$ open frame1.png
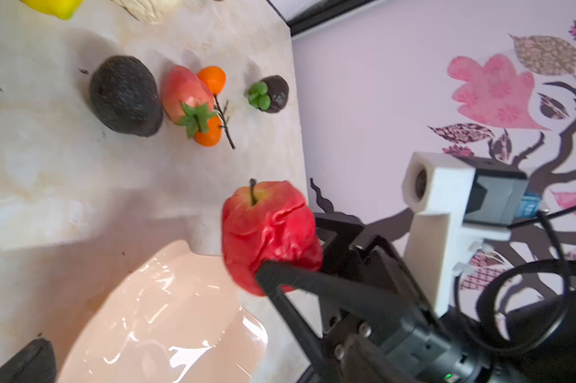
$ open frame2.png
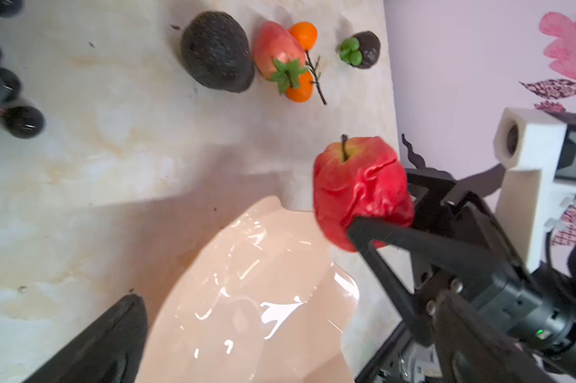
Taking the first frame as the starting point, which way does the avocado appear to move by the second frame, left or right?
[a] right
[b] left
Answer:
a
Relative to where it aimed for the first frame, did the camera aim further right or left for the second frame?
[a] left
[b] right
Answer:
a
